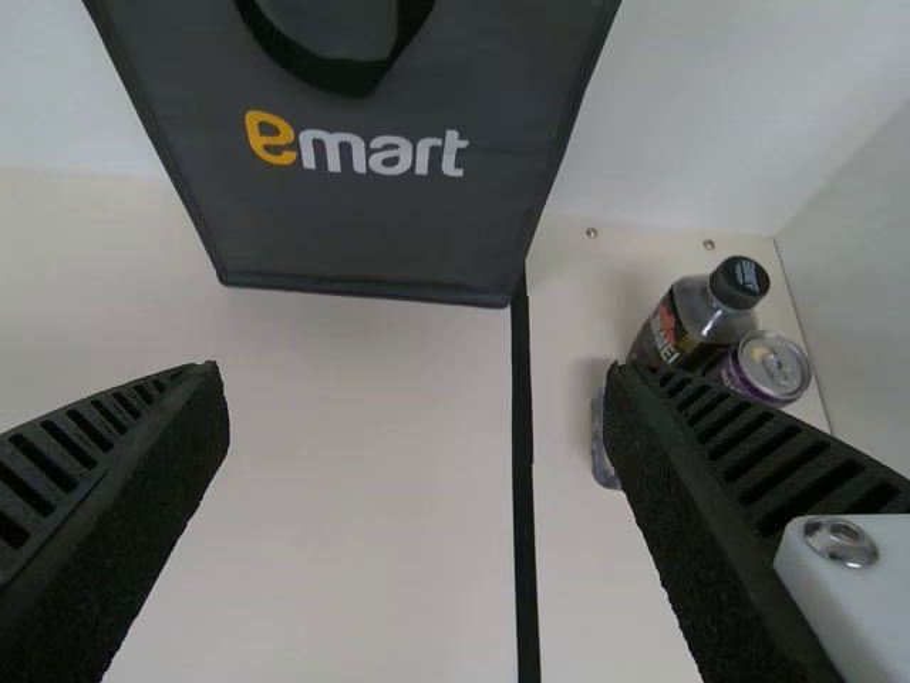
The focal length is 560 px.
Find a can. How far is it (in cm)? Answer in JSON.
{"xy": [765, 366], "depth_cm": 39.4}
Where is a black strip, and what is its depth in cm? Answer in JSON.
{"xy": [522, 427], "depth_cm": 51.2}
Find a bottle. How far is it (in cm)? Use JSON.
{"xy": [705, 313], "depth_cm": 43.4}
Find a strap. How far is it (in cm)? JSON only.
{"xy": [343, 77], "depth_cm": 32.6}
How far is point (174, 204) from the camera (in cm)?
58.9
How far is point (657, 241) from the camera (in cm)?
63.8
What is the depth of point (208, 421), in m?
0.106
